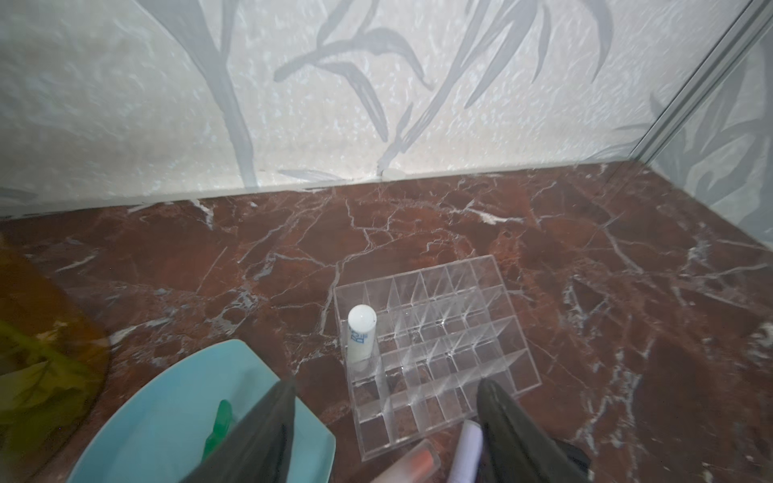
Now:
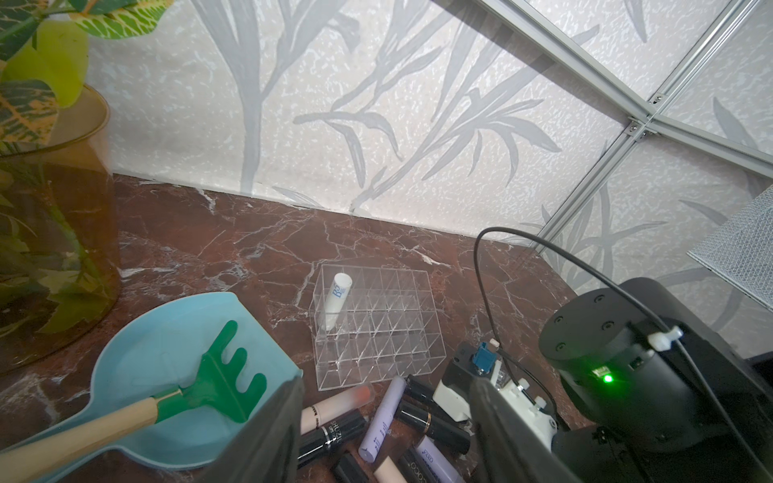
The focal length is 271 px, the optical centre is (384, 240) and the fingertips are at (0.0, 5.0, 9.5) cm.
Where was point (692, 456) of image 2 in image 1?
out of view
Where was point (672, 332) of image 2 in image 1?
out of view
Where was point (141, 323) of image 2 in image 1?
[126, 414]
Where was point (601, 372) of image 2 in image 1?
out of view
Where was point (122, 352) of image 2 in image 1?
[108, 461]
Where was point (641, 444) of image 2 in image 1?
out of view
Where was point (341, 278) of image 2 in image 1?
[359, 316]
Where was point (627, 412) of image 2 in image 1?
out of view
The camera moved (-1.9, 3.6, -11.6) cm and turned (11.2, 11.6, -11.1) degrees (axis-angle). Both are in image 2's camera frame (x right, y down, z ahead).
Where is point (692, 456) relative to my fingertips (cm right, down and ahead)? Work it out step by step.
In image 1: out of view, so can't triangulate
Depth by eye ≈ 13.4 cm
Right of the camera ≈ 15.3 cm
Down from the camera ≈ 10.1 cm
Offset = (right, down, depth) − fingertips = (15.3, 10.1, 13.4) − (0.0, 5.0, 9.5) = (15.3, 5.1, 3.9) cm
Would closing now pinch that exact spot? no
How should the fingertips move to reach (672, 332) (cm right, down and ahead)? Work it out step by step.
In image 1: out of view, so can't triangulate
Depth by eye ≈ 12.4 cm
Right of the camera ≈ 13.2 cm
Down from the camera ≈ 4.0 cm
Offset = (right, down, depth) − fingertips = (13.2, 4.0, 12.4) − (0.0, 5.0, 9.5) = (13.2, -1.0, 2.9) cm
Would closing now pinch that exact spot? no
